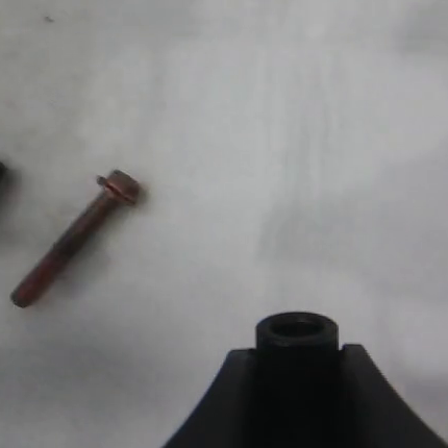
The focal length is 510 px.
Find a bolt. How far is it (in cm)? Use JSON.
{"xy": [120, 190], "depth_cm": 23.1}
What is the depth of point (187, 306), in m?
0.24
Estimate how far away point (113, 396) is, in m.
0.24
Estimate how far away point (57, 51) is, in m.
0.24
